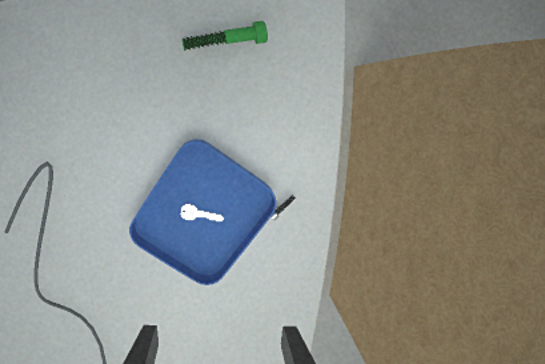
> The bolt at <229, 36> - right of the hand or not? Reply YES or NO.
YES
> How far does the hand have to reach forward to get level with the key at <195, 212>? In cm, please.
25.1
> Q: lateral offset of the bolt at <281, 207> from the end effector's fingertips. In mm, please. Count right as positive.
+71
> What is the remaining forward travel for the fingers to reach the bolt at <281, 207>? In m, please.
0.250
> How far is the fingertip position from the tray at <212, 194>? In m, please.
0.254
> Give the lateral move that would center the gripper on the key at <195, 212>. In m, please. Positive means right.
-0.030
